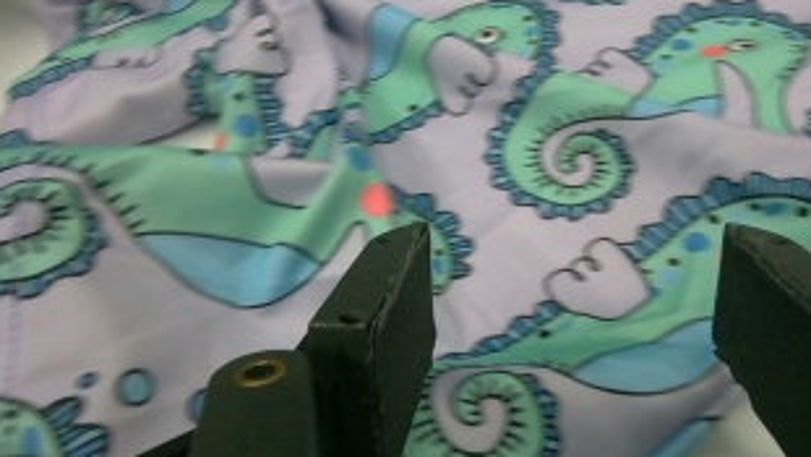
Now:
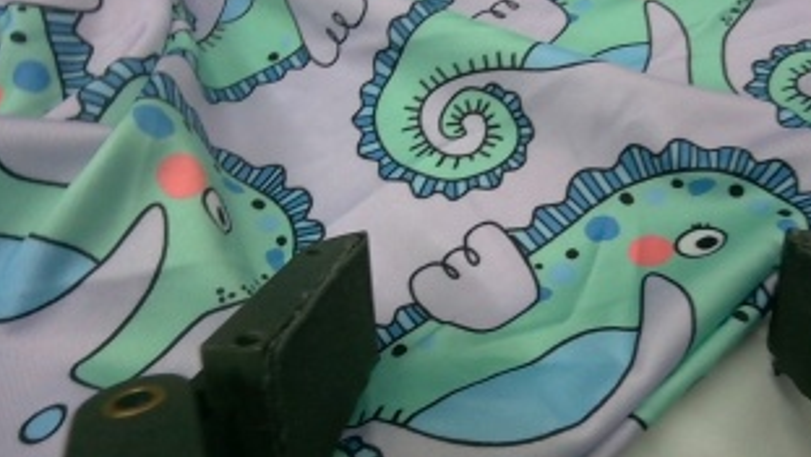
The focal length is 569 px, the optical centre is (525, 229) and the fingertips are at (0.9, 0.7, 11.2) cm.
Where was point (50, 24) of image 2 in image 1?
[257, 86]
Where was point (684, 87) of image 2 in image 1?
[755, 131]
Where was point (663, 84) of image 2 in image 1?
[739, 129]
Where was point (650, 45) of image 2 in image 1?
[721, 97]
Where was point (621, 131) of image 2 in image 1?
[707, 166]
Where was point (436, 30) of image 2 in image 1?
[558, 87]
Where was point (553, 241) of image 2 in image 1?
[657, 252]
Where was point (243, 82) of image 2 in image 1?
[391, 128]
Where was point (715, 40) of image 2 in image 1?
[774, 93]
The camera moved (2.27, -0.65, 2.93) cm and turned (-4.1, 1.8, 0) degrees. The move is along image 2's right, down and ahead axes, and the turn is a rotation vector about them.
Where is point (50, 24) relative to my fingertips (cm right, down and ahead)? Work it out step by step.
Same point in image 1: (257, 86)
Lens distortion: small
Corrected for the turn = (257, 86) rotated by (4.1, -1.8, 0) degrees = (229, 39)
Shift in x = 229 − 50 = 179 px
Pixels from centre = 229 − 525 = -296 px
Depth = (focal length × move right − pixels from centre × move ahead) / shift = (569 × 2.27 − (-296) × 2.93) / 179 = (1291.63 − (-867.28)) / 179 = 2158.91 / 179 = 12.1 cm
Right of the camera = (x − centre x) × depth / focal length = (50 − 525) × 12.1 / 569 = -10.1 cm
Down from the camera = (y − centre y) × depth / focal length = (24 − 229) × 12.1 / 569 = -4.4 cm
Offset = (right, down, depth) − fingertips = (-10.1, -4.4, 12.1) − (0.9, 0.7, 11.2) = (-11.0, -5.1, 0.9) cm
Would closing now pinch that exact spot? no
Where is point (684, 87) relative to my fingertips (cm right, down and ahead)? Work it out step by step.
Same point in image 1: (755, 131)
Lens distortion: small
Corrected for the turn = (755, 131) rotated by (4.1, -1.8, 0) degrees = (738, 90)
Shift in x = 738 − 684 = 54 px
Pixels from centre = 738 − 525 = 213 px
Depth = (focal length × move right − pixels from centre × move ahead) / shift = (569 × 2.27 − 213 × 2.93) / 54 = (1291.63 − 624.09) / 54 = 667.54 / 54 = 12.4 cm
Right of the camera = (x − centre x) × depth / focal length = (684 − 525) × 12.4 / 569 = 3.5 cm
Down from the camera = (y − centre y) × depth / focal length = (87 − 229) × 12.4 / 569 = -3.1 cm
Offset = (right, down, depth) − fingertips = (3.5, -3.1, 12.4) − (0.9, 0.7, 11.2) = (2.6, -3.8, 1.2) cm
Would closing now pinch that exact spot? no
